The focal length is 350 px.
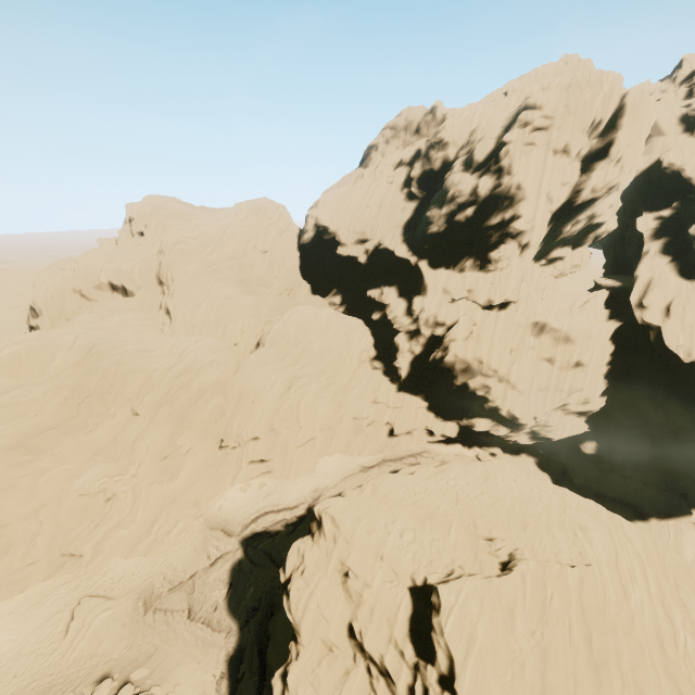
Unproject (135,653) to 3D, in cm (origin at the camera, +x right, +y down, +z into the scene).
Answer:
(-1405, 2023, 2300)

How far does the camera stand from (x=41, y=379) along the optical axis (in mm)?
31906

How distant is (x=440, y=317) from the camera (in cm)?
3866

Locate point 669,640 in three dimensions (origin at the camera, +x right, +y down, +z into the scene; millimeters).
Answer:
(16403, 14909, 17703)

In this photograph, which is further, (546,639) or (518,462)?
(518,462)

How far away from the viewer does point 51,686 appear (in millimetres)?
21312

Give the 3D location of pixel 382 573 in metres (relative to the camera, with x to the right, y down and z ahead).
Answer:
(1.75, 11.20, 17.19)

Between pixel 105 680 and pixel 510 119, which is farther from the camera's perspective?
pixel 510 119

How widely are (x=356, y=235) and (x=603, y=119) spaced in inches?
1133

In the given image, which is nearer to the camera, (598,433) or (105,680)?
(105,680)

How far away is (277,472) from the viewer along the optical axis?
37.4 meters

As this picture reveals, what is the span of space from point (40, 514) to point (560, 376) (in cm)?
4949

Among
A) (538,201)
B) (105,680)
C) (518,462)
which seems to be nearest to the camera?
(105,680)

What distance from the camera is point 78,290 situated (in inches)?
1832

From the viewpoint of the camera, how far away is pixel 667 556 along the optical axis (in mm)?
23953

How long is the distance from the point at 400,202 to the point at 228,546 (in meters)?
44.8

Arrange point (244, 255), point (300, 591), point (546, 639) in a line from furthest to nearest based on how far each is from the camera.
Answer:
1. point (244, 255)
2. point (300, 591)
3. point (546, 639)

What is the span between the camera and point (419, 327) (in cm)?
4050

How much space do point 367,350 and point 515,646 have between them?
112ft

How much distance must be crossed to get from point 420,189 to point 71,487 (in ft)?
161

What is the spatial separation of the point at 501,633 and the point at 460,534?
5.54 metres

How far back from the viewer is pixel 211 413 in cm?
3444

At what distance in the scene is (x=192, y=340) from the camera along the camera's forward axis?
1544 inches
